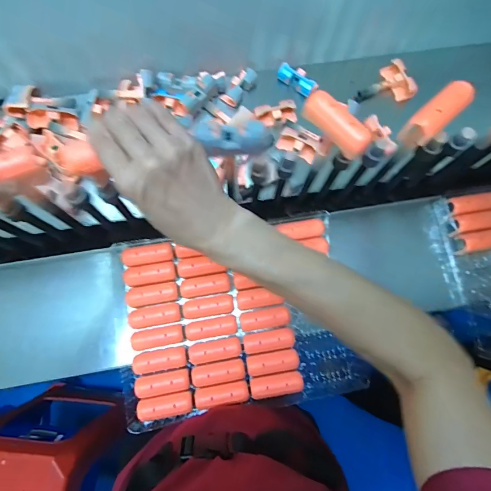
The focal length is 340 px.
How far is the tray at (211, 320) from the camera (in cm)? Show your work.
Endpoints: (122, 279), (329, 245)
True span ~ 32.2 cm
Span in the image = sqrt((329 - 122)**2 + (279 - 245)**2) = 210 px
Distance = focal length * true span / span in the image = 340 * 32.2 / 210 = 52.1 cm
